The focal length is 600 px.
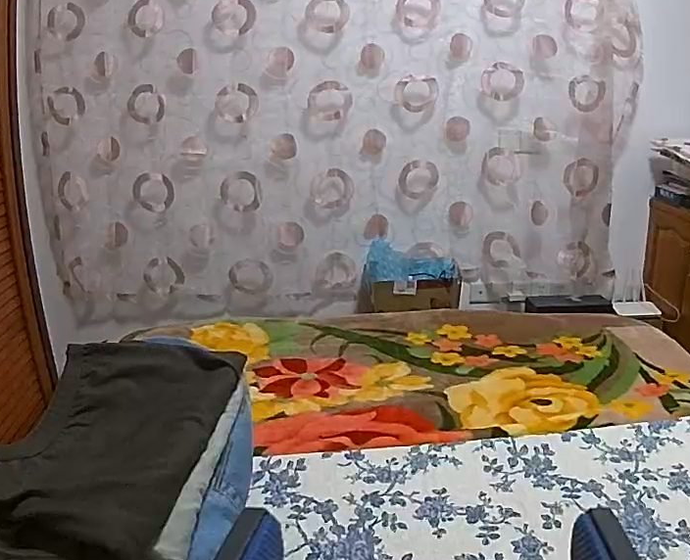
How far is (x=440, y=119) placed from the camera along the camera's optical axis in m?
2.10

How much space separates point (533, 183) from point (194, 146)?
48.63 inches

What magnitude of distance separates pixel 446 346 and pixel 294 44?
1.23m

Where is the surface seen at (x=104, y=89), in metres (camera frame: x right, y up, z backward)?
(-0.879, 0.705, -1.991)

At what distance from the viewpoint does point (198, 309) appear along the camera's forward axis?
2245 mm

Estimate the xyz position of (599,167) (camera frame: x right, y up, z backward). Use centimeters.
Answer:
(94.1, 44.8, -211.2)

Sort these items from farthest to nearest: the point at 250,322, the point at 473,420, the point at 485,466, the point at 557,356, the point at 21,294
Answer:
the point at 250,322, the point at 557,356, the point at 21,294, the point at 473,420, the point at 485,466

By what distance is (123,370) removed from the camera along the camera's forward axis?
437 mm

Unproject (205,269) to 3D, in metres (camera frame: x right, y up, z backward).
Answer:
(-0.520, 0.046, -2.208)

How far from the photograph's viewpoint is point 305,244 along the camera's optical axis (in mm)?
2208

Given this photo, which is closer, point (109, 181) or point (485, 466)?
point (485, 466)

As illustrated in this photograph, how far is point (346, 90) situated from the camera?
206.5 cm

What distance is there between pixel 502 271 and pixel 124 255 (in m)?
1.43

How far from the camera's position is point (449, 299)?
6.665 ft

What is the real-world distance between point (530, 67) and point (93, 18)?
1.59 m

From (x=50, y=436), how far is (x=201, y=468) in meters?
0.12

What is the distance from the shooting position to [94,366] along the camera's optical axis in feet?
1.42

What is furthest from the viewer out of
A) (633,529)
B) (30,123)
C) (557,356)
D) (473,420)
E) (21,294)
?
(30,123)

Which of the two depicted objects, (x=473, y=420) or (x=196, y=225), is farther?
(x=196, y=225)

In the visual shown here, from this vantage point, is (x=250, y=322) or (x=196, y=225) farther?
(x=196, y=225)

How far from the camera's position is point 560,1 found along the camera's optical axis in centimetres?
195.8

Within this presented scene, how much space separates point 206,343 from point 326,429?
18.80 inches

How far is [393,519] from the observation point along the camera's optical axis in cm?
44.1
